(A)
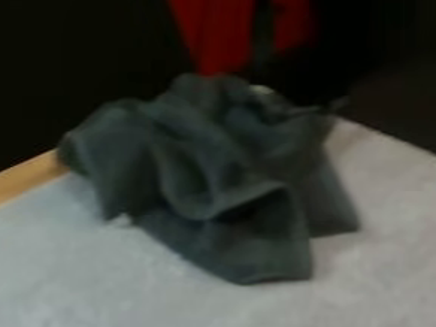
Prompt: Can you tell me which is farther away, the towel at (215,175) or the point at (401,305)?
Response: towel at (215,175)

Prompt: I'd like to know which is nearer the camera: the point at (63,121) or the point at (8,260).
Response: point at (8,260)

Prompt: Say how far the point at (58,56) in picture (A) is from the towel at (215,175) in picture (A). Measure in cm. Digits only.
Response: 77.8

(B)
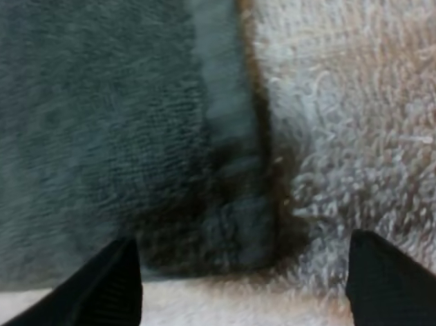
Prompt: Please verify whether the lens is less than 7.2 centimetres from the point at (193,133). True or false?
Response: false

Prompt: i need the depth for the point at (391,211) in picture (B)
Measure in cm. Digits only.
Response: 11.1

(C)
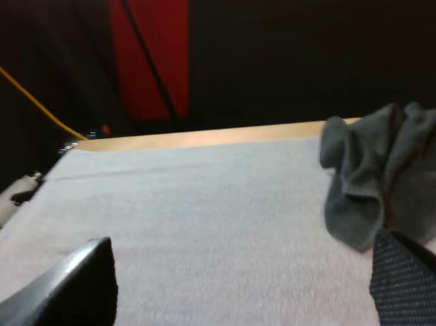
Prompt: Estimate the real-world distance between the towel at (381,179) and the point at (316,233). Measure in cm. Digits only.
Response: 12.5

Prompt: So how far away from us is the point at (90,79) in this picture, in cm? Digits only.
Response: 141.3

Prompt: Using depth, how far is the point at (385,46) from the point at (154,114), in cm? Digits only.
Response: 77.8

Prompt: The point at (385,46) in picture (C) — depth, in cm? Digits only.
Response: 113.1

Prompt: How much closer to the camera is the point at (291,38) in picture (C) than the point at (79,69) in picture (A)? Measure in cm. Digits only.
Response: 27.7

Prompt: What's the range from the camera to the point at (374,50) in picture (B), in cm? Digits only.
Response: 10.3

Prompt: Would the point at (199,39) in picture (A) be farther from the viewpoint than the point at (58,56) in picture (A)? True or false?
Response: true

